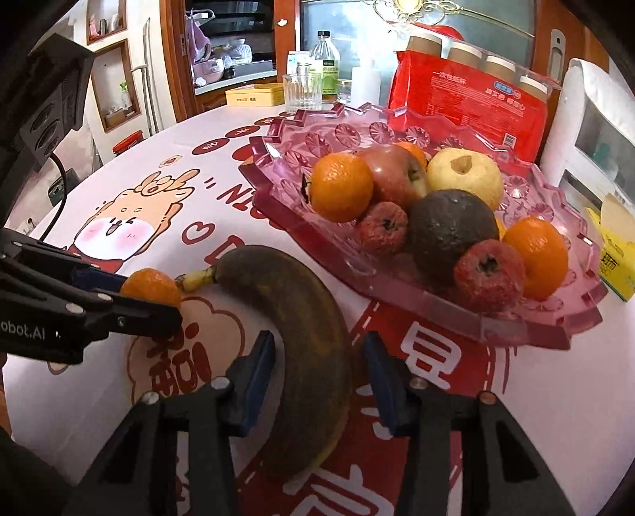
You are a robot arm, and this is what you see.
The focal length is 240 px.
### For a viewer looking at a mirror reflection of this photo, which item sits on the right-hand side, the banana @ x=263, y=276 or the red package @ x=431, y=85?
the banana

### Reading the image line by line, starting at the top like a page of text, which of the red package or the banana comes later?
the banana

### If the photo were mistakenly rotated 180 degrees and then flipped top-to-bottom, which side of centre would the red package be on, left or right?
left

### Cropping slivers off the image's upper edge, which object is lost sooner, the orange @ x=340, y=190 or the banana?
the orange

